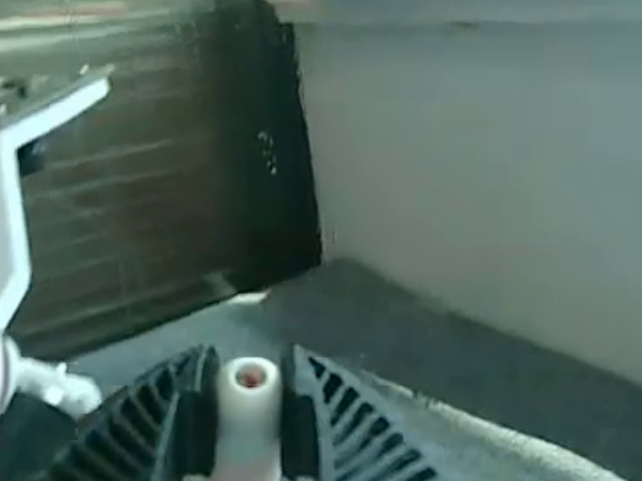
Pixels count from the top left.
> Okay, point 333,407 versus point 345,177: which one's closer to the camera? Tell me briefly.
It's point 333,407.
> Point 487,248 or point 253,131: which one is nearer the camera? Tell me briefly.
Should be point 487,248.
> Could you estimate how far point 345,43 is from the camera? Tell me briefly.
Depth: 65.6 centimeters.
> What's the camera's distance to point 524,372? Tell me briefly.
The depth is 55.7 centimeters.
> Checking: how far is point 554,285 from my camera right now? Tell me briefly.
It's roughly 56.5 centimeters from the lens.
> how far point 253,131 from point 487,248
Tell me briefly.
I'd say 24.7 centimeters.
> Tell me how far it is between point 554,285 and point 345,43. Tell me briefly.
Close to 25.8 centimeters.
